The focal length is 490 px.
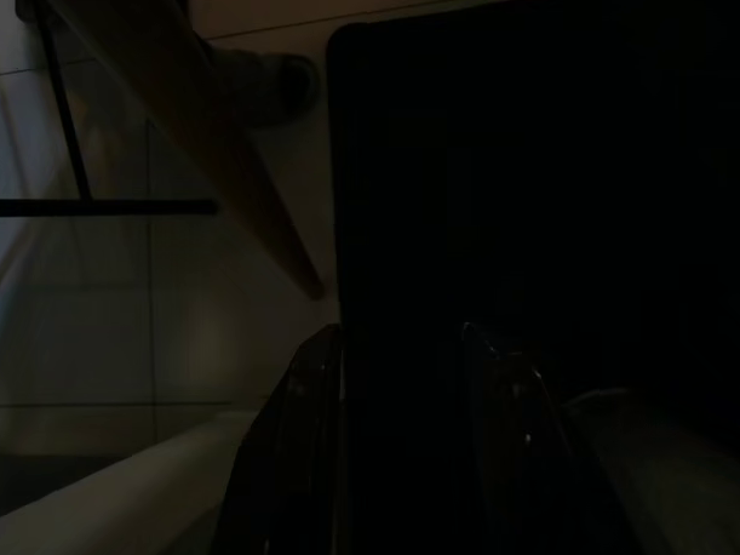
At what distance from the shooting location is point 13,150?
869mm

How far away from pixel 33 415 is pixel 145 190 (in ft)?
1.420

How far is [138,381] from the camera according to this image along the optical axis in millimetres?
793

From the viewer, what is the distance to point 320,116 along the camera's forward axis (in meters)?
0.769

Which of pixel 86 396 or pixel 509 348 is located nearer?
pixel 509 348

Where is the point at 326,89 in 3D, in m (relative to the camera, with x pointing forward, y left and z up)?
(0.771, 0.066, 0.295)

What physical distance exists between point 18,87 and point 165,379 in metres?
0.596

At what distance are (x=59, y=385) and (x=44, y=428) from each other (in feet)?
0.253

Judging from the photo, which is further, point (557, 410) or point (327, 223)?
point (327, 223)

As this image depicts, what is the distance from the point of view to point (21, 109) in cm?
87.4

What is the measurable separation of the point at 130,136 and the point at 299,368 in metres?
0.868

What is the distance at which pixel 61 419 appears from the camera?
0.819 meters

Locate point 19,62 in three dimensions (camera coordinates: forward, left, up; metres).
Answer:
(0.884, 0.630, 0.387)

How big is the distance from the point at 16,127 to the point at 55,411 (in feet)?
1.660

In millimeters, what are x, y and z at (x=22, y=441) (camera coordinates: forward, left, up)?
(831, 594, -281)

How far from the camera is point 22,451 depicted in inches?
32.62

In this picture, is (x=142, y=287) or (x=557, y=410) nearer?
(x=557, y=410)

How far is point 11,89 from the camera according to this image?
88.1 cm

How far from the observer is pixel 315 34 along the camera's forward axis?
0.778m

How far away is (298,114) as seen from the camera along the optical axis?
2.533ft

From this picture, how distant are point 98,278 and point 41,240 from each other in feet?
0.450
